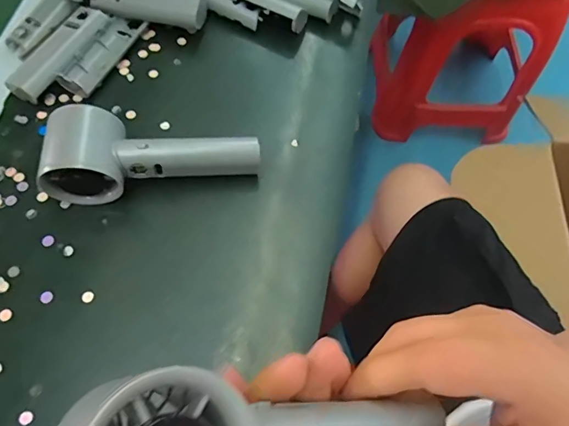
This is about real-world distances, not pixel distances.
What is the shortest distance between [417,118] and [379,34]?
0.271m

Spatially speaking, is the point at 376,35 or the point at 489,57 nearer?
the point at 376,35

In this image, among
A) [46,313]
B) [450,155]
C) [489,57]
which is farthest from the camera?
[489,57]

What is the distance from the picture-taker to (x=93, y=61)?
0.399 metres

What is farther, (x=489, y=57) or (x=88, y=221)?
(x=489, y=57)

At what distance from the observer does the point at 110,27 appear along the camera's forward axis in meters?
0.409

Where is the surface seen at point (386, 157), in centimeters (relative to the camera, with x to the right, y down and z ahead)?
(32.6, -17.7, 140.4)

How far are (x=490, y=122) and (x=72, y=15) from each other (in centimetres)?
113.3

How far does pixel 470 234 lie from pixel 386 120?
0.825 metres

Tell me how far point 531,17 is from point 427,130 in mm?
389

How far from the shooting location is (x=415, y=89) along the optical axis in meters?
1.193

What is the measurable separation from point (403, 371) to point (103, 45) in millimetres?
379

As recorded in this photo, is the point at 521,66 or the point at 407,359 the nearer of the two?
the point at 407,359

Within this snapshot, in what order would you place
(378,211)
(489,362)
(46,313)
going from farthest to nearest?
1. (378,211)
2. (46,313)
3. (489,362)

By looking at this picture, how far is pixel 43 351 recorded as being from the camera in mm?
301

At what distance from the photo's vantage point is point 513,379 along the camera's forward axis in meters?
0.183

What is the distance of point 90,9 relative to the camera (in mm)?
404

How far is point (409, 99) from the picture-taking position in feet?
4.002

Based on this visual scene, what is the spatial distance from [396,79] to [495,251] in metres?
0.770

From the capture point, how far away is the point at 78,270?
323 mm

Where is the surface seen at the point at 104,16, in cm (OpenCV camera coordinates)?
(-16.5, -18.0, 40.2)

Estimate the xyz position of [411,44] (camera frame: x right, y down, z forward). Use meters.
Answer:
(0.321, -0.428, 1.111)

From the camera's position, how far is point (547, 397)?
18.2cm
